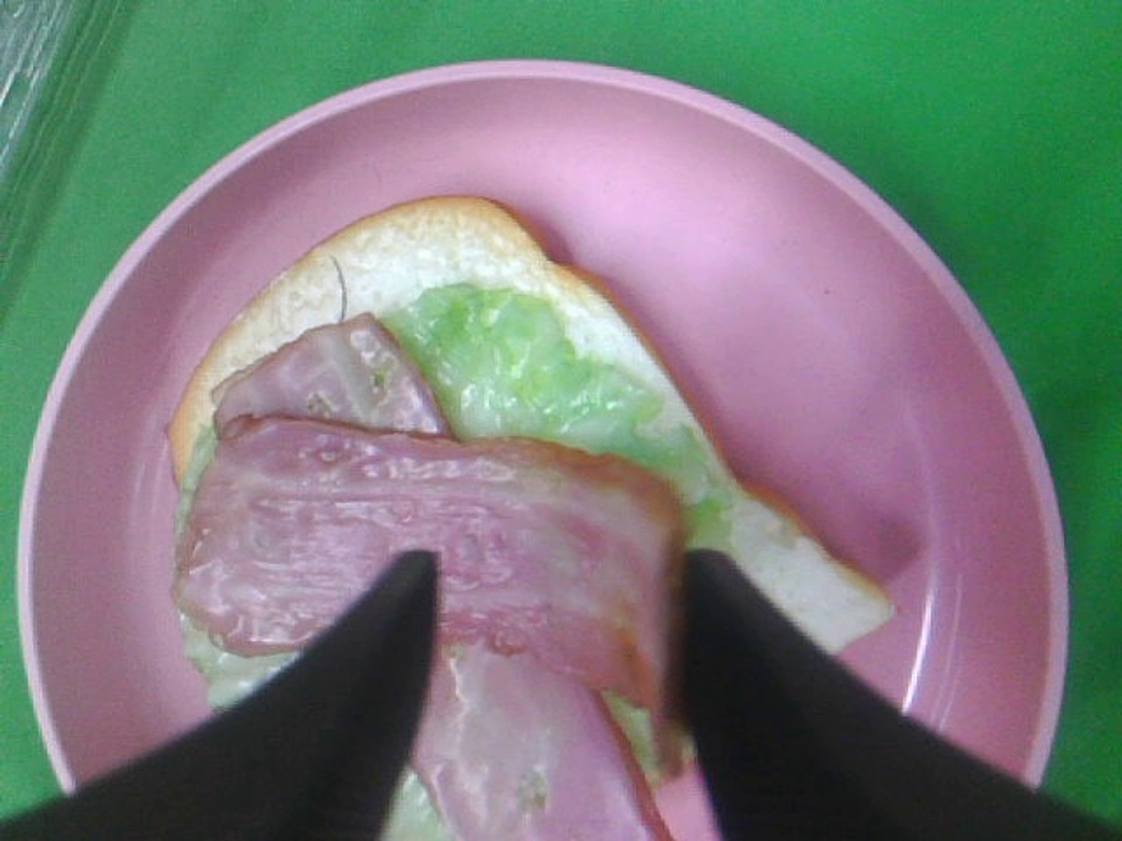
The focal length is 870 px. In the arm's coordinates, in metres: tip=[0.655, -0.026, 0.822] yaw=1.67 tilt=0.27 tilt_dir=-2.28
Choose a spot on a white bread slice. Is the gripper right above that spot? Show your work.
White bread slice: pixel (404, 239)
Spot straight below the gripper: (596, 531)
Gap right in the image ≈ -0.043 m
Gap up in the image ≈ 0.051 m
Image right, in the arm's axes = (cos(yaw), sin(yaw)) = (cos(1.67), sin(1.67)) = (-0.099, 0.995)
Image up, in the arm's axes = (-sin(yaw), cos(yaw)) = (-0.995, -0.099)
Move = gap right * image right + gap up * image up = -0.043 * (-0.099, 0.995) + 0.051 * (-0.995, -0.099) = (-0.046, -0.048) m
Goal = tip + move = (0.655, -0.026) + (-0.046, -0.048) = (0.609, -0.074) m
Length of the move = sqrt((-0.046)^2 + (-0.048)^2) = 0.066 m
Lined up (within 0.02 m)? 0.066 >= 0.02, so no
